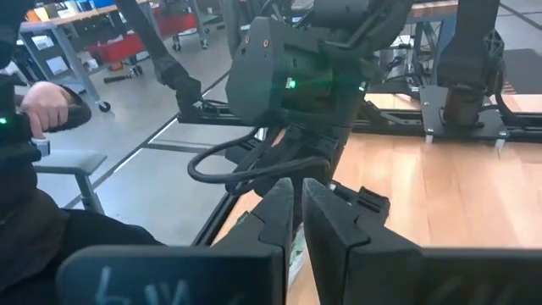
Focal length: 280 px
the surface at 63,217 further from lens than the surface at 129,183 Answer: no
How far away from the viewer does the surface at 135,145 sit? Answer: 236.1cm
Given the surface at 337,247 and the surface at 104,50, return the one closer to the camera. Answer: the surface at 337,247
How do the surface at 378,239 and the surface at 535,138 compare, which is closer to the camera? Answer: the surface at 378,239
